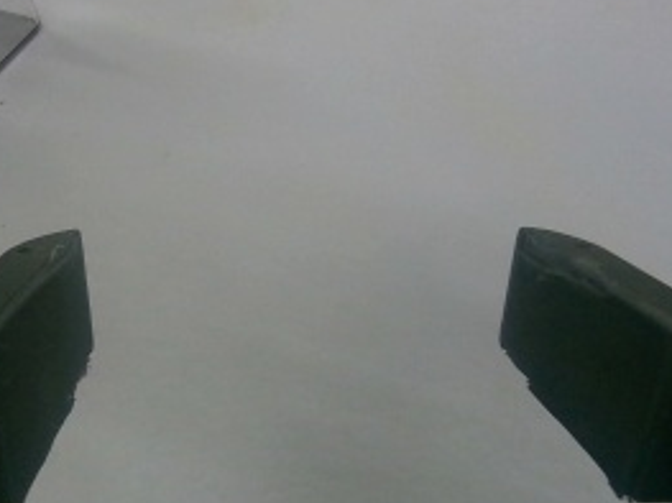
Need to know the nearer one: the surface at (427, 399) or the surface at (208, 34). Use a full sentence.
Of the surface at (427, 399) and the surface at (208, 34), the camera is closer to the surface at (427, 399).
Which sits in front relative to the camera, the surface at (583, 279) or the surface at (113, 348)? Use a full sentence.
Measured from the camera, the closer of the surface at (583, 279) and the surface at (113, 348) is the surface at (583, 279).
Depth reading at the surface at (617, 455), in cm? Use a full sentence.
From the lens, the surface at (617, 455) is about 8.1 centimetres away.
Compute the norm of the vector from the surface at (208, 34) to the surface at (617, 455). Give it in cm. Use a full sentence.
The distance from the surface at (208, 34) to the surface at (617, 455) is 22.4 centimetres.
What's the depth to the surface at (617, 57), in cm? Use a full sentence.
Relative to the camera, the surface at (617, 57) sits at a depth of 25.1 centimetres.
What distance is the surface at (34, 67) from the camera at, in cm? Use a full sentence.
Along the camera's viewing axis, the surface at (34, 67) is 22.2 centimetres out.
